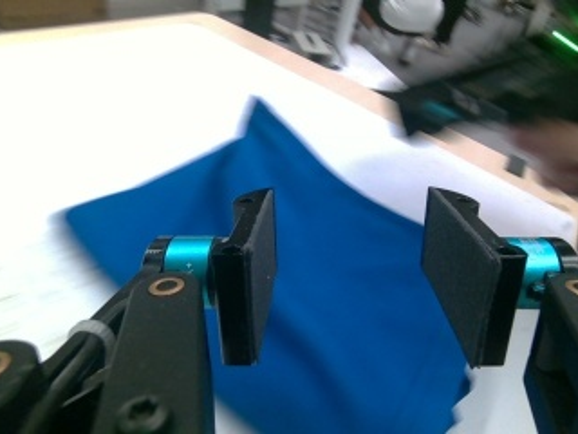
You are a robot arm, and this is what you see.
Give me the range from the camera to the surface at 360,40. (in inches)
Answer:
Around 93.3 inches
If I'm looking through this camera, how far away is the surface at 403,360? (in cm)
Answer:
Around 20.5 centimetres
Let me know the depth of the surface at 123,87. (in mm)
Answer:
Around 366 millimetres
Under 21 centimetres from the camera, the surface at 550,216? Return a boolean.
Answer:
False
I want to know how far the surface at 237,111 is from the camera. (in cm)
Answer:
Around 37.5 centimetres
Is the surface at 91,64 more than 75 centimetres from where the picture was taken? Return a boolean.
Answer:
False
